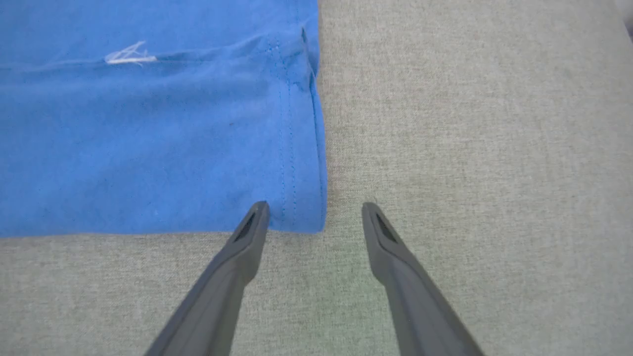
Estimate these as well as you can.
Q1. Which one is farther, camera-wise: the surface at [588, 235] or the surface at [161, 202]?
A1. The surface at [588, 235].

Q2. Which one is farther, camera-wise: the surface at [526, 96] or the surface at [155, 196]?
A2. The surface at [526, 96].

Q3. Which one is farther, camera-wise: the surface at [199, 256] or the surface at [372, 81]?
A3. The surface at [372, 81].

